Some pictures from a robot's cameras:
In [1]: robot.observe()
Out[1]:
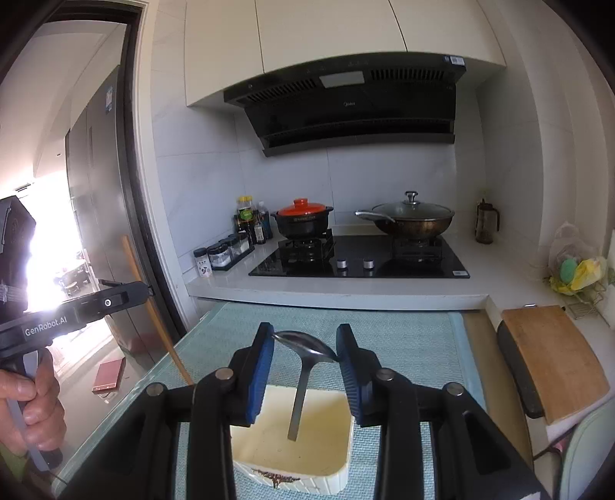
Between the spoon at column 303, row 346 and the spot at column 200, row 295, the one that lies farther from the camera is the spot at column 200, row 295.
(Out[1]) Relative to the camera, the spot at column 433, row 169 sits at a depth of 897mm.
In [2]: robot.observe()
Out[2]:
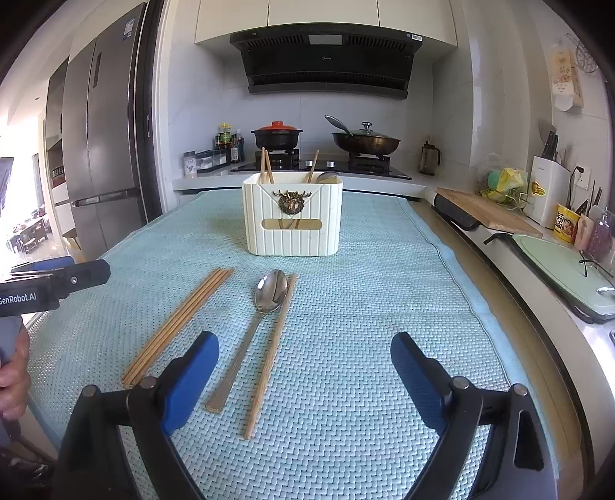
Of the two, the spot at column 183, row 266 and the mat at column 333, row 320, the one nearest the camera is the mat at column 333, row 320.
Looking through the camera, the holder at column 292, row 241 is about 385mm away.
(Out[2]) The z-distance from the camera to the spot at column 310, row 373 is 205mm.
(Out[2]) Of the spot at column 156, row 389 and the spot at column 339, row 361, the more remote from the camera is the spot at column 339, row 361.
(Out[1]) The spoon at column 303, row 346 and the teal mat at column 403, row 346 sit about 461mm from each other.
